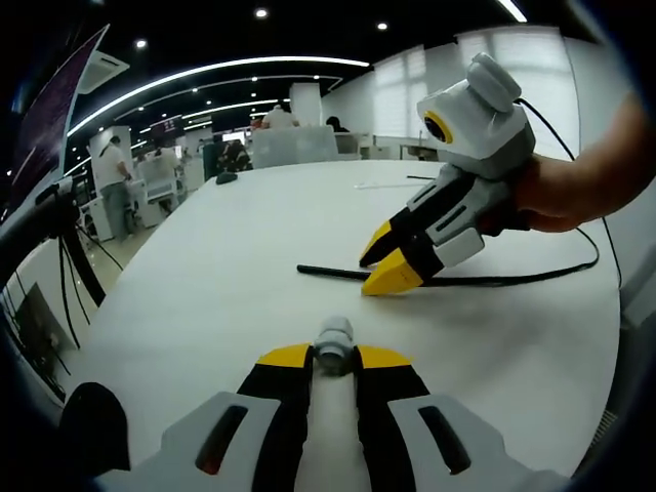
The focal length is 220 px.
How far does the spot at pixel (162, 237) lie from the point of view of this shot? Report lengths in cm.
approx. 31 cm
closer one? the spot at pixel (347, 302) / the spot at pixel (223, 243)
the spot at pixel (347, 302)
Find the depth of the spot at pixel (465, 97). Report lengths in cm.
approx. 8 cm
Compute the depth of the spot at pixel (452, 359) in camera coordinates. Report lengths in cm.
approx. 12 cm
I want to know how far the spot at pixel (490, 326) is from the camera. Report lengths in cm.
approx. 13 cm
How far is the spot at pixel (487, 230) from me, looking through this camera? Report lengths in cm.
approx. 11 cm
need distance the spot at pixel (452, 359) to the spot at pixel (223, 243)
Report lengths in cm.
approx. 30 cm
Roughly how far is the spot at pixel (487, 230) from the spot at pixel (465, 97) in the actual scene? Report lengths in cm.
approx. 8 cm
